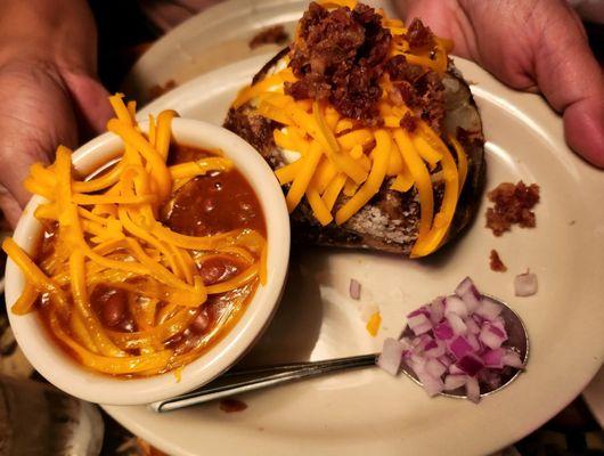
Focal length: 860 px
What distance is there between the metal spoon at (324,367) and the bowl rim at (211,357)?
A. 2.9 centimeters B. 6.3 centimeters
B
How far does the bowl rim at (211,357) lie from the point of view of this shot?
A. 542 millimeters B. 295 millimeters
B
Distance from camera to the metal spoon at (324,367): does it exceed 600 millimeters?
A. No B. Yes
A
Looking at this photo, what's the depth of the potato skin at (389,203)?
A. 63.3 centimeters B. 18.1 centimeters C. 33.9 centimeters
C
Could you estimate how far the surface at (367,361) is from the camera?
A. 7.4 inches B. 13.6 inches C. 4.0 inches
B
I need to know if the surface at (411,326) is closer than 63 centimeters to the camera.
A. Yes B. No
A
